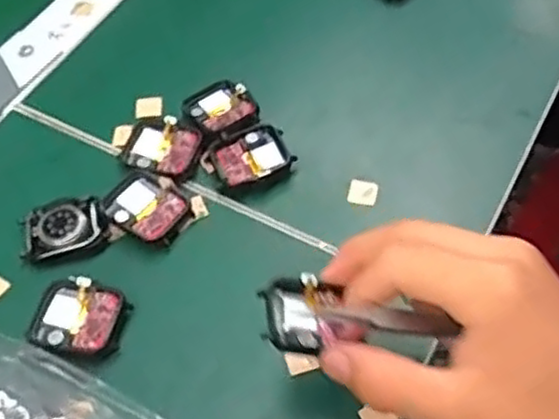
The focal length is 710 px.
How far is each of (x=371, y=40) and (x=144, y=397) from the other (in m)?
0.269

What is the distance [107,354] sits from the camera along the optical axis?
1.180 feet

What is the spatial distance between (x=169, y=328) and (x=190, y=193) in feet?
0.262

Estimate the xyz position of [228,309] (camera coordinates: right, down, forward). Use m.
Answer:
(-0.027, 0.052, 0.373)

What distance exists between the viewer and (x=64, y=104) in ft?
1.504

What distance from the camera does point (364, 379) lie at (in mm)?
277

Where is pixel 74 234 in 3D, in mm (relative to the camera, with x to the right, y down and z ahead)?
(-111, 14, 393)

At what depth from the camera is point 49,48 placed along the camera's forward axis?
19.01 inches

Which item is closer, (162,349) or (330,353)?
(330,353)

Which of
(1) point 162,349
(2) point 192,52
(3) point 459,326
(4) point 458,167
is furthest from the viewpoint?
(2) point 192,52

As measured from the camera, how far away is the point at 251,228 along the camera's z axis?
39.4 cm

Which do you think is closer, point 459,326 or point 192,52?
point 459,326

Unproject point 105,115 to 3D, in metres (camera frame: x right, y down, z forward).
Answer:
(-0.109, -0.059, 0.453)

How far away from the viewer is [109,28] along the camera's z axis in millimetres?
497

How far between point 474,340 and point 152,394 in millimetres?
169

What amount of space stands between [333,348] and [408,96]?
0.715 ft

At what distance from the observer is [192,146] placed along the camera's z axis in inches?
16.54

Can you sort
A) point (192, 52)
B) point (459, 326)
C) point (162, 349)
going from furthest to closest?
point (192, 52) → point (162, 349) → point (459, 326)

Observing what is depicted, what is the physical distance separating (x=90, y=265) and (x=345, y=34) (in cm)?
22.5

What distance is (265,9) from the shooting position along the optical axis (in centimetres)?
49.9

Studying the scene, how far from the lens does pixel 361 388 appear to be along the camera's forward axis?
0.277 m

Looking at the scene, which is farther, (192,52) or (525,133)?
(192,52)
